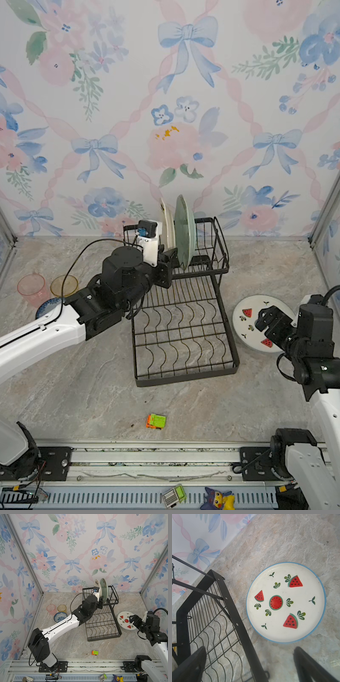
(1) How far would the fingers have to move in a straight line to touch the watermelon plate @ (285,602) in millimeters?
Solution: 191
